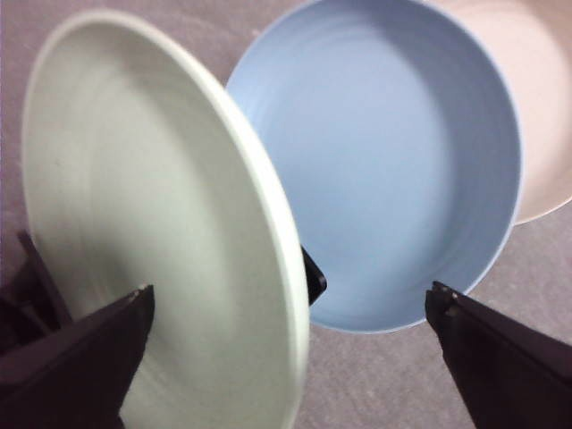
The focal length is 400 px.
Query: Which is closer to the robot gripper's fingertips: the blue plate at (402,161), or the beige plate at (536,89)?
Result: The blue plate
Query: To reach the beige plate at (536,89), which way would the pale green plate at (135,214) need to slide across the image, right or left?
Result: Right
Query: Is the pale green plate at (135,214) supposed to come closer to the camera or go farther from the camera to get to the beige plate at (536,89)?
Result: Farther
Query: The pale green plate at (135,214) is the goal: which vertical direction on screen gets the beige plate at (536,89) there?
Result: Down
